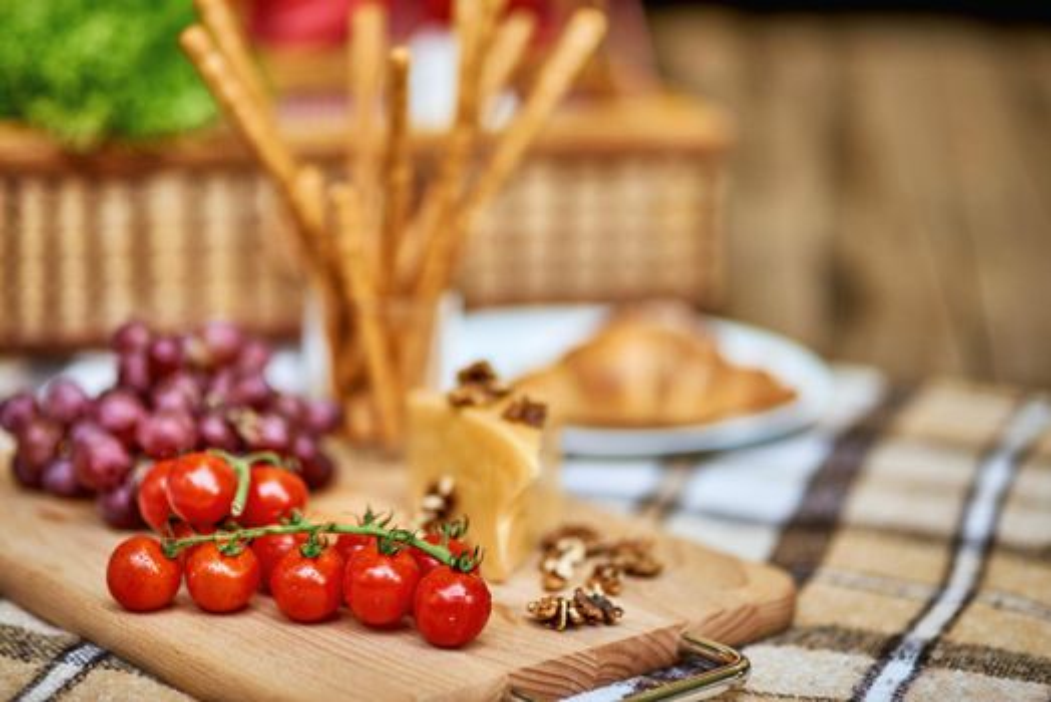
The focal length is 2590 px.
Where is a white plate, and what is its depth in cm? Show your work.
Location: (580, 321)
Edges: (448, 341), (825, 406)
Size in pixels = sqrt((825 - 448)^2 + (406 - 341)^2) = 383 px
Actual size ≈ 19.2 cm
Depth = focal length * actual size / size in pixels = 2590 * 19.2 / 383 = 129.8 cm
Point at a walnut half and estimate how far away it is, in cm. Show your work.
Location: (574, 610)
Edges: (528, 610), (622, 608)
Size in pixels = sqrt((622 - 528)^2 + (610 - 608)^2) = 94 px
Actual size ≈ 3.4 cm
Depth = focal length * actual size / size in pixels = 2590 * 3.4 / 94 = 93.7 cm
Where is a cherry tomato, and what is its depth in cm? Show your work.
Location: (380, 586)
Edges: (366, 622), (402, 550)
Size in pixels = sqrt((402 - 366)^2 + (622 - 550)^2) = 80 px
Actual size ≈ 2.8 cm
Depth = focal length * actual size / size in pixels = 2590 * 2.8 / 80 = 90.6 cm
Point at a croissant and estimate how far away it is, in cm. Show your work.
Location: (650, 376)
Edges: (518, 380), (793, 392)
Size in pixels = sqrt((793 - 518)^2 + (392 - 380)^2) = 275 px
Actual size ≈ 12.9 cm
Depth = focal length * actual size / size in pixels = 2590 * 12.9 / 275 = 121.5 cm
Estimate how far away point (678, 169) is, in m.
1.45
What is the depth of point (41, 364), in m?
1.34
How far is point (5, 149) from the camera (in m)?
1.30
